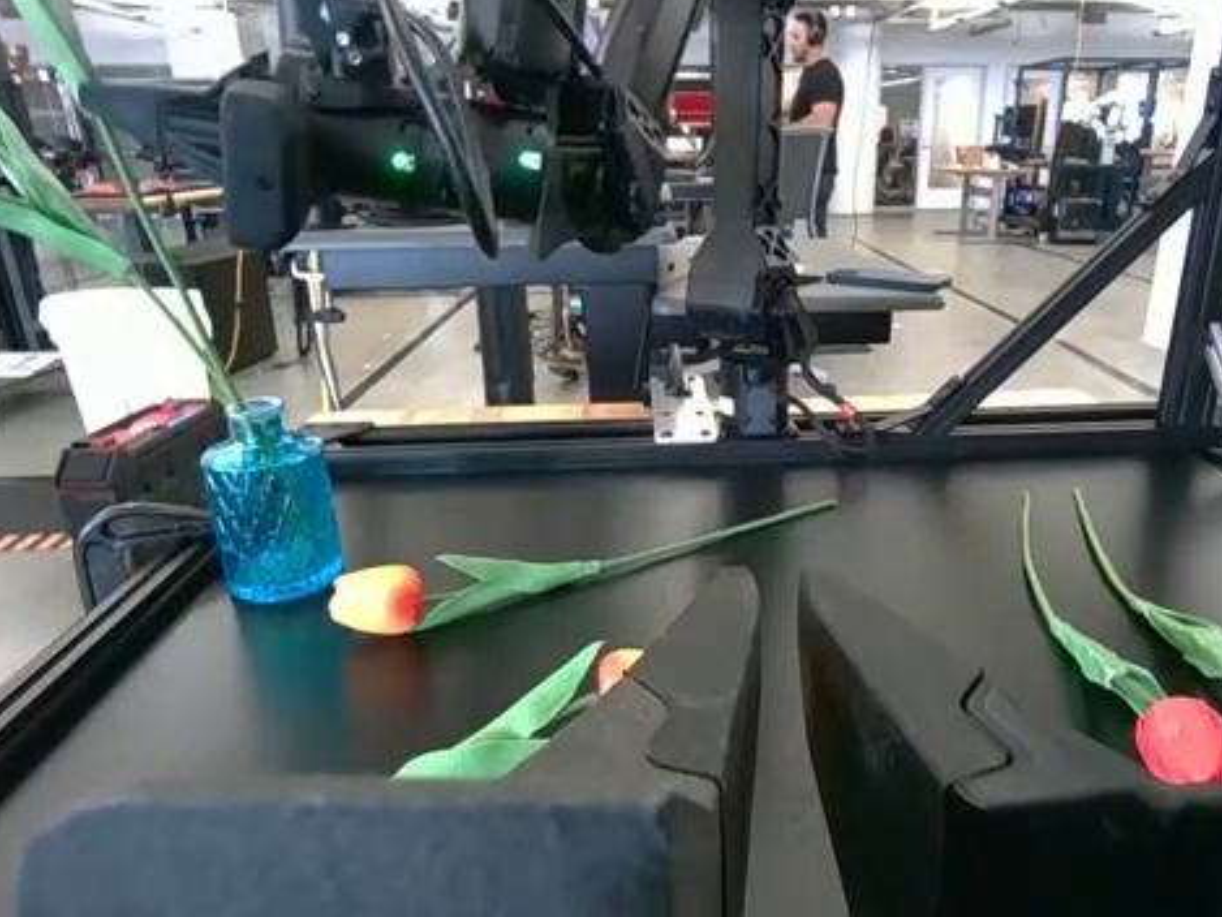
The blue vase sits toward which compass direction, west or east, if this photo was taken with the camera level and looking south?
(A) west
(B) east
(B)
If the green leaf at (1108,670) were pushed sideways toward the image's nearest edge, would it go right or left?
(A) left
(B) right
(B)
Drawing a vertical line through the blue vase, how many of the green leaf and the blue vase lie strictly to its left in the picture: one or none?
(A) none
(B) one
(A)
